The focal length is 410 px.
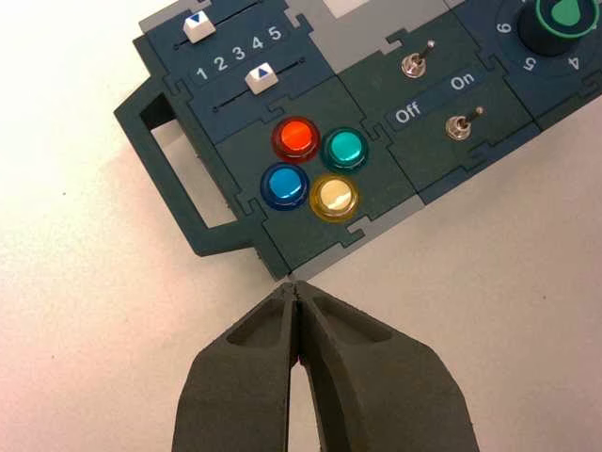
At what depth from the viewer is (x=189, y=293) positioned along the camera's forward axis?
0.336m

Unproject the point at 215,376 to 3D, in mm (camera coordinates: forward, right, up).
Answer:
(75, -16, -28)

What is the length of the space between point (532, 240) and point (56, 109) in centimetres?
43.9

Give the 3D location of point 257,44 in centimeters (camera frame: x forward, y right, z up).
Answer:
(28.0, -3.1, 12.5)

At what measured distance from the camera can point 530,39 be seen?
29.3 cm

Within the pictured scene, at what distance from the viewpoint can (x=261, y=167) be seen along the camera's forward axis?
0.267 metres

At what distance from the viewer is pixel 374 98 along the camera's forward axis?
0.928ft

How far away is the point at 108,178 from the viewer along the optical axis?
34.7 centimetres

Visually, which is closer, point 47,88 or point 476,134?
point 476,134

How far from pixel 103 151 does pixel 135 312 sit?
5.74 inches

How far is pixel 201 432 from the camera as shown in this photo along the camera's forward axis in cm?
6.7

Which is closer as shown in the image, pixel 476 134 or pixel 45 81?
pixel 476 134

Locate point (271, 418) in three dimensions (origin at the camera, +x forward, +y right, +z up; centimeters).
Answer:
(6.8, -0.5, -3.3)

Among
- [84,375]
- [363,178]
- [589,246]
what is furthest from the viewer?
[589,246]

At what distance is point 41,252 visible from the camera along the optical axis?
332 millimetres

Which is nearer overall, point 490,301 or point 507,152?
point 507,152

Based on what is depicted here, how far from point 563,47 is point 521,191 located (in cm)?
12.5

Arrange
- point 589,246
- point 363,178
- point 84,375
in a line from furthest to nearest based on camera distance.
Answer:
point 589,246 > point 84,375 > point 363,178

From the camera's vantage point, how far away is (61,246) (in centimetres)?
33.4

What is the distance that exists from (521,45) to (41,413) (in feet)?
1.508

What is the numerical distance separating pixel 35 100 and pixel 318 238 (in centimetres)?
29.7

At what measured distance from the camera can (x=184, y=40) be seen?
276 millimetres

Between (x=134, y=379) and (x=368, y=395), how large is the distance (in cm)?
30.5
